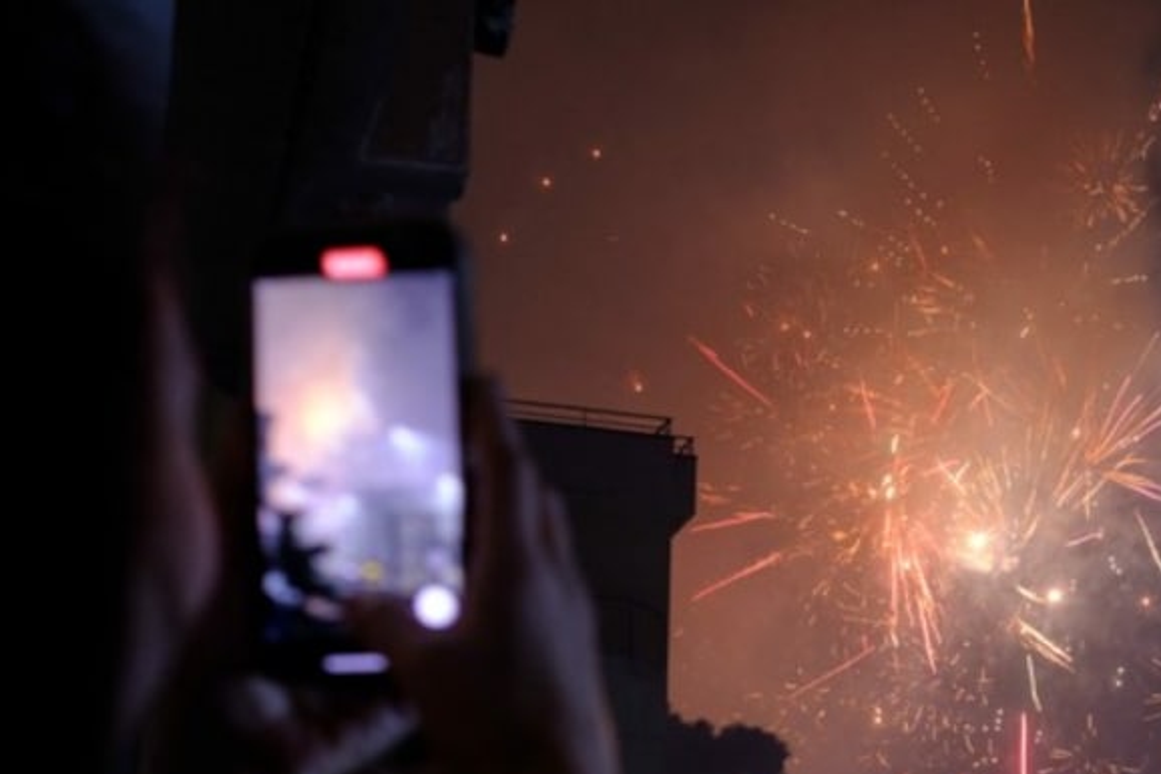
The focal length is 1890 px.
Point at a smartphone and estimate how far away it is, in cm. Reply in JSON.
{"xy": [356, 437], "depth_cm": 60.0}
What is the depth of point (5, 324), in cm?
57.0
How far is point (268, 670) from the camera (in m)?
0.598
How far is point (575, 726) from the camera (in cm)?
58.9
